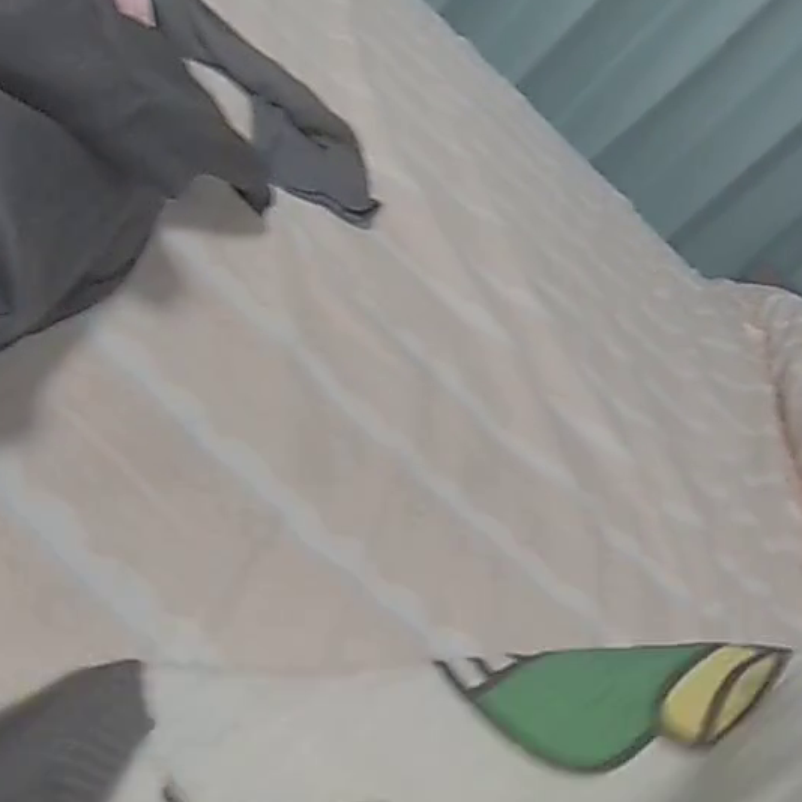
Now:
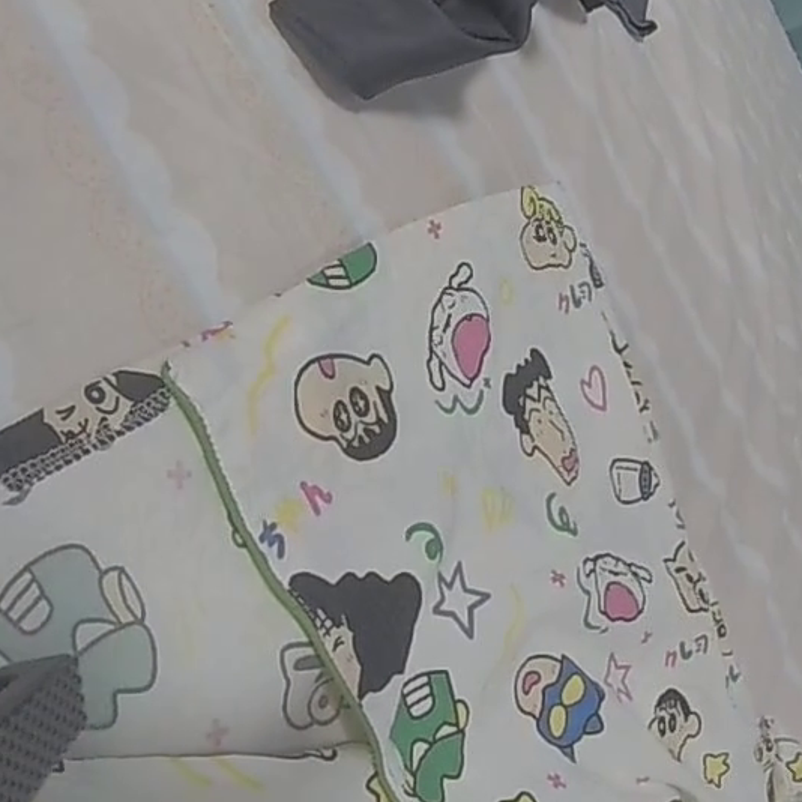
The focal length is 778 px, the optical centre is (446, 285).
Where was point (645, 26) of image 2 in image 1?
[366, 208]
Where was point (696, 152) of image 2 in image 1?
[483, 336]
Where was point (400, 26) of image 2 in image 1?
out of view
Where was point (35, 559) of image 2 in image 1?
out of view
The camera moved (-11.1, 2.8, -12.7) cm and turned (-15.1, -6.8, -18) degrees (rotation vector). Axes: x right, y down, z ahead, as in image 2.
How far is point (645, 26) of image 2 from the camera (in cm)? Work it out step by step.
In image 1: (366, 208)
Lens distortion: too large to triangulate
Estimated depth ≈ 57.3 cm
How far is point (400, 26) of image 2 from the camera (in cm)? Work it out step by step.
In image 1: out of view, so can't triangulate
Estimated depth ≈ 29.6 cm
